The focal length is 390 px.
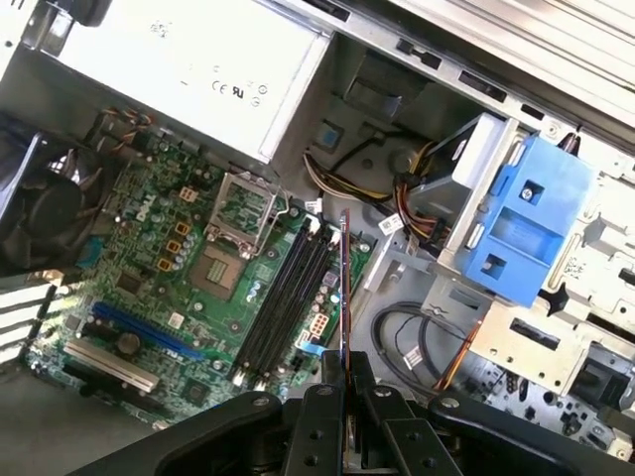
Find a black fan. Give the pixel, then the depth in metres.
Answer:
(45, 212), 0.251 metres

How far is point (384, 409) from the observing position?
105 millimetres

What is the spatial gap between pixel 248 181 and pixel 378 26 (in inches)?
6.62

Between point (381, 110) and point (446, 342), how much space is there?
23.8 cm

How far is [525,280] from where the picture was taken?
0.668ft

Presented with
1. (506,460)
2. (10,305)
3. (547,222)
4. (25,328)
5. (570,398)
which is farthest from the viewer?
(25,328)

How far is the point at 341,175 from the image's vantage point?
363mm

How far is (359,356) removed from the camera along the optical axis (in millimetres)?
158

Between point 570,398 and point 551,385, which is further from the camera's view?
point 570,398

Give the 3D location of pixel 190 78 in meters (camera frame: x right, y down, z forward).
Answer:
(-0.070, -0.089, 0.212)

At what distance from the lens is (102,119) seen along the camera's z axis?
0.949ft

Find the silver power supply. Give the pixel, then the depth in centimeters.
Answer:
(180,59), 21.2 centimeters

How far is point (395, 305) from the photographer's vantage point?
36.6cm

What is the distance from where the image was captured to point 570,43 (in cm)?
19.5

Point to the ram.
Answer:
[344,288]

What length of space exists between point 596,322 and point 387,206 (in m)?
0.186

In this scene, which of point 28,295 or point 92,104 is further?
point 28,295

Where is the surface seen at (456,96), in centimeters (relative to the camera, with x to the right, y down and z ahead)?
(7.6, -8.0, 21.2)

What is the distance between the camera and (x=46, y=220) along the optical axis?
254mm

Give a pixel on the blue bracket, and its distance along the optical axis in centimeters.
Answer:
[526,219], 20.5 centimeters

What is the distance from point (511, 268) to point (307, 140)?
0.189 meters
